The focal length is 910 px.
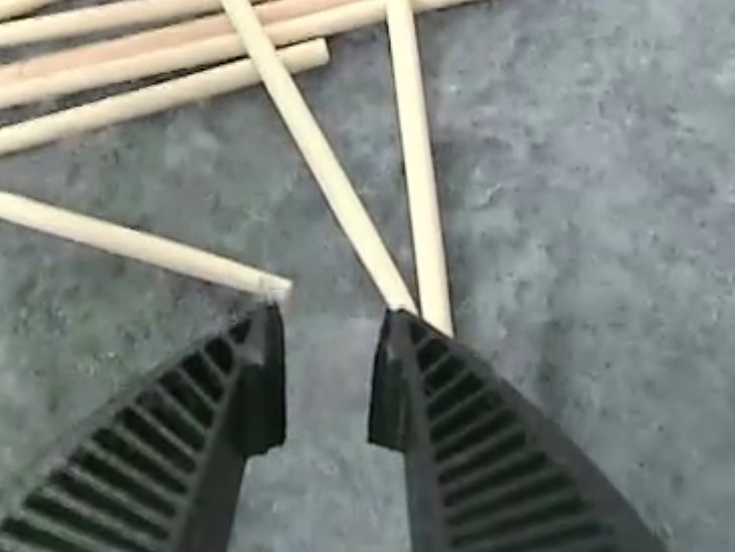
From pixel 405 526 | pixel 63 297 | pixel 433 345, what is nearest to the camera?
pixel 433 345

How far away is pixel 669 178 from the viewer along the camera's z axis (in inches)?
7.21

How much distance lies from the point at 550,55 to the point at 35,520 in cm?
14.7

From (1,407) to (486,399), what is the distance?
120mm

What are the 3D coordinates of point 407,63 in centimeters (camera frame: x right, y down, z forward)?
(0.9, -4.7, 19.7)

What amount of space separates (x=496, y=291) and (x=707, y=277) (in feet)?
0.13

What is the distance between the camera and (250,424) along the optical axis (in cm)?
12.3

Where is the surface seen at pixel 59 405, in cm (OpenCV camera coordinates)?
(-6.3, 2.7, 18.9)

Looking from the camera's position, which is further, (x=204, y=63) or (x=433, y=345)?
(x=204, y=63)

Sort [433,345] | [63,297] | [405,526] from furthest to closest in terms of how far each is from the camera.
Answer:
[63,297]
[405,526]
[433,345]

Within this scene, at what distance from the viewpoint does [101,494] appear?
0.316 feet

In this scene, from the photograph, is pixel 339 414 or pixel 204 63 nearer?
pixel 339 414

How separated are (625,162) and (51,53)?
5.46 inches

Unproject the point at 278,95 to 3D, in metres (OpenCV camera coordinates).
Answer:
(-0.020, -0.040, 0.199)

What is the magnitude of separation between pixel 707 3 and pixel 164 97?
12.3 cm

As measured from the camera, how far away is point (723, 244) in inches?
6.97

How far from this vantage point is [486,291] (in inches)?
7.15

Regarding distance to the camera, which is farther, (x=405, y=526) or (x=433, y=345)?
(x=405, y=526)

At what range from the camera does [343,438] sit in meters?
0.18

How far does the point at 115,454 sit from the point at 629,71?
0.453 ft

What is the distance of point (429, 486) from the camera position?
0.10 metres

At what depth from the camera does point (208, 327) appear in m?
0.19

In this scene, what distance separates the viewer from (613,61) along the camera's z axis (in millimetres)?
194
